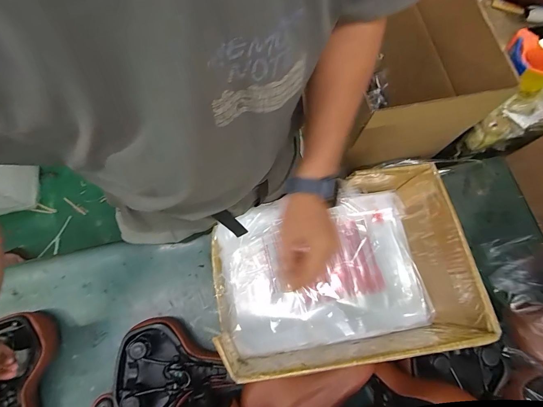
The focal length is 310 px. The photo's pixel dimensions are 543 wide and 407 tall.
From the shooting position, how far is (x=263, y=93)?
0.829 feet

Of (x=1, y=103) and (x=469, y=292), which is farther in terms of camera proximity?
(x=469, y=292)

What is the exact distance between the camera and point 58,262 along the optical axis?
0.67 metres

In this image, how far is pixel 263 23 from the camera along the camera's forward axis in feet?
0.65

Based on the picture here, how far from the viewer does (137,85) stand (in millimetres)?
195

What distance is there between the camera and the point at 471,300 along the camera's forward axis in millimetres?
512

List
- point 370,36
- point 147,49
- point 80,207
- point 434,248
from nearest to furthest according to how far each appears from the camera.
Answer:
1. point 147,49
2. point 370,36
3. point 434,248
4. point 80,207

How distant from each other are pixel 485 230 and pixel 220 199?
64.4 centimetres

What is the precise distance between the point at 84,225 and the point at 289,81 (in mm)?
1425

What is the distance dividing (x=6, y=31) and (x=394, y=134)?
0.78 meters

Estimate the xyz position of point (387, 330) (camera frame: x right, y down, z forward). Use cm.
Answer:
(23.0, 25.4, 62.0)

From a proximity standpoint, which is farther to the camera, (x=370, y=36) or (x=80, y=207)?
(x=80, y=207)

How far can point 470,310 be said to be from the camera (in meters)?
0.52

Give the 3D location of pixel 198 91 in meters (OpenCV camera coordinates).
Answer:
(-0.053, -0.080, 0.216)

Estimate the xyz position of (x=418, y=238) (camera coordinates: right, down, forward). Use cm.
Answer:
(29.3, 7.0, 62.5)

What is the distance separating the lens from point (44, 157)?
0.28 metres

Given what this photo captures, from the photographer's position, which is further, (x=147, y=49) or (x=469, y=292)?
(x=469, y=292)

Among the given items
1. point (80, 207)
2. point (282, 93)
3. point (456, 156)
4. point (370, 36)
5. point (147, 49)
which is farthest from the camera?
point (80, 207)

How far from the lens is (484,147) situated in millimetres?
777

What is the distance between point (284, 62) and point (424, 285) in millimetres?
570

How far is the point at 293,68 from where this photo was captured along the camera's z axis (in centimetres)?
25.0

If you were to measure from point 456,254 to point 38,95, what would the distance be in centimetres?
59.0

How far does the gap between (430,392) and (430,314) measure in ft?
0.49
